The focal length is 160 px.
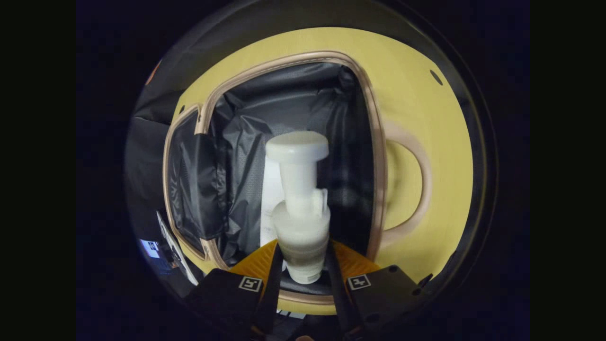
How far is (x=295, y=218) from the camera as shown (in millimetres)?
93

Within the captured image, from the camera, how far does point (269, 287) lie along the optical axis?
0.236 feet

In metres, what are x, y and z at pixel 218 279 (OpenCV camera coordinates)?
(-0.049, 0.063, 0.065)

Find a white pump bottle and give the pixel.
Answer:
[299,208]

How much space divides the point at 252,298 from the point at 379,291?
0.07m

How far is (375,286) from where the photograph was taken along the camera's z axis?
63mm

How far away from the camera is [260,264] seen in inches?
3.92

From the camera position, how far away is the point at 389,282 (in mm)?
61

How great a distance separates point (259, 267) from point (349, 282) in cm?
6.3

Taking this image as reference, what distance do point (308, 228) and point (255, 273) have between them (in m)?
0.05

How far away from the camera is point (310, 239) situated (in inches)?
3.59

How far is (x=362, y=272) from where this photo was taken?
3.32 inches

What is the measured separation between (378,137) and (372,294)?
13.6 cm

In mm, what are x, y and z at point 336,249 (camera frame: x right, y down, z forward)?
(31, 63, 122)

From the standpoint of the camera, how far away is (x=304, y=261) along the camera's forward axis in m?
0.11
